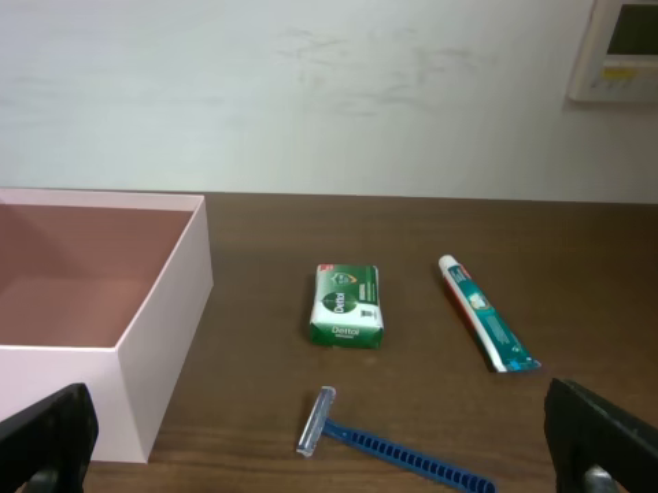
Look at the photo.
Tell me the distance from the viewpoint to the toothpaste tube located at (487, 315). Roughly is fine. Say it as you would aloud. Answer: thirty-eight centimetres
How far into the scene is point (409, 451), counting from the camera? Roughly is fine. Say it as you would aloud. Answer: twenty-seven centimetres
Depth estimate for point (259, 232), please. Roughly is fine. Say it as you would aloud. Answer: fifty-two centimetres
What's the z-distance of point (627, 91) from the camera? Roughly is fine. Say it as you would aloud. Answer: fifty-six centimetres
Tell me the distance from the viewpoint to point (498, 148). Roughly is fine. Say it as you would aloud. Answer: sixty-one centimetres
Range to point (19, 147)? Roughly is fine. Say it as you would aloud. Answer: fifty-eight centimetres
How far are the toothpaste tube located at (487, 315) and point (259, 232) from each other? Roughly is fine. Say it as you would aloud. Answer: twenty-seven centimetres
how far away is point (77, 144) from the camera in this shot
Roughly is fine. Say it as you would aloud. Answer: fifty-nine centimetres
